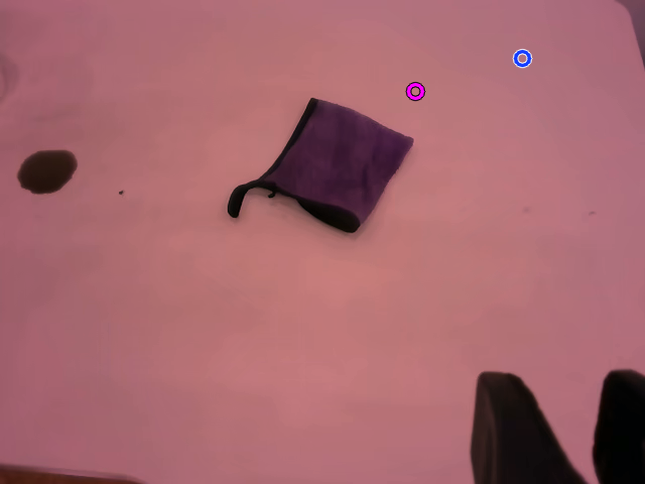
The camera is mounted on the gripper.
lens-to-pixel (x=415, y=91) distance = 0.63 metres
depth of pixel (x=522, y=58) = 0.66 metres
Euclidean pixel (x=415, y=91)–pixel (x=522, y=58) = 0.13 metres
